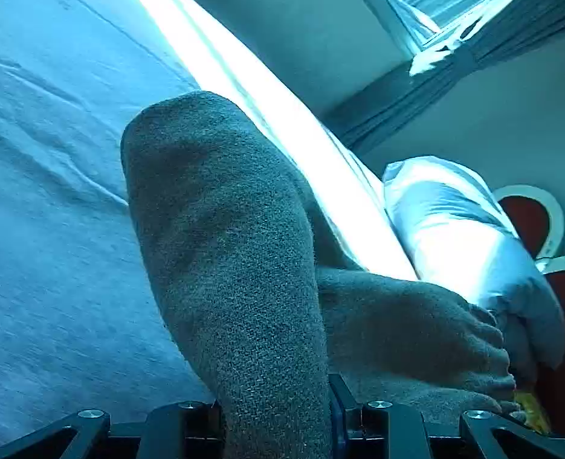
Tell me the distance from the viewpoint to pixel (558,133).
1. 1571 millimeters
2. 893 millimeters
1
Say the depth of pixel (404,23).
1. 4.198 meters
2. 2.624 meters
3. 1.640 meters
3
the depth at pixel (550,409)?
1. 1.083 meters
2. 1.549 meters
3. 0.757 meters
1
